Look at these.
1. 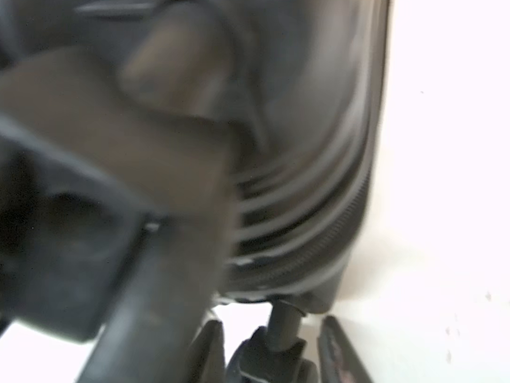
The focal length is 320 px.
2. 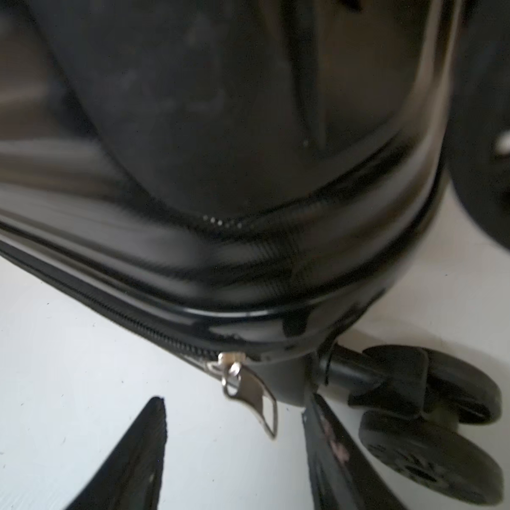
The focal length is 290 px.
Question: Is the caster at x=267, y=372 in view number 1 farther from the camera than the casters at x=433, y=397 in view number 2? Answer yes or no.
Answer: yes

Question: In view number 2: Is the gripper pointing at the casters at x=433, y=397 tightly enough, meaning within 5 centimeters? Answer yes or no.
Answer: no

